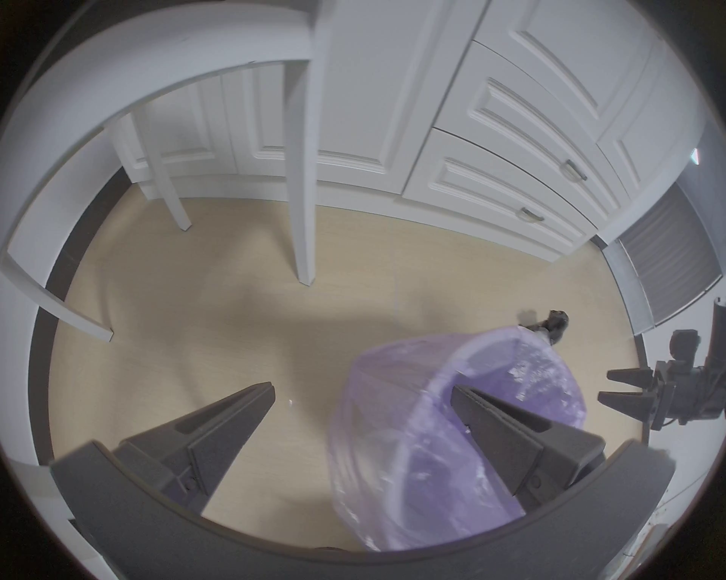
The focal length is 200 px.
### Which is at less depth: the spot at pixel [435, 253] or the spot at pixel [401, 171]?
spot at pixel [401, 171]

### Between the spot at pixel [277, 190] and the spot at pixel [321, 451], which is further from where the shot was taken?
spot at pixel [277, 190]

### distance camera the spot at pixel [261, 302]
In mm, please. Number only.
353

